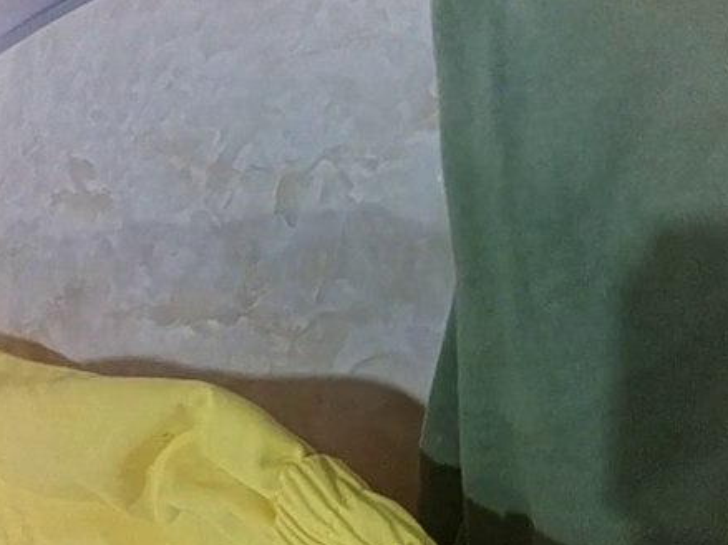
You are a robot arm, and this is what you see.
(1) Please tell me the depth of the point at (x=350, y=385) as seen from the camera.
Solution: 7.7 in
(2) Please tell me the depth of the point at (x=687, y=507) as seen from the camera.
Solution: 3.6 in
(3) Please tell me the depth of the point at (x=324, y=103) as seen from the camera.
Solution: 8.3 in
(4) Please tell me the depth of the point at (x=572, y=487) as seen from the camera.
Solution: 4.2 in
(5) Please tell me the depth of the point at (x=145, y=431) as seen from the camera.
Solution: 7.6 in
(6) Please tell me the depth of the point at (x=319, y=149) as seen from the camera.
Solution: 8.3 in
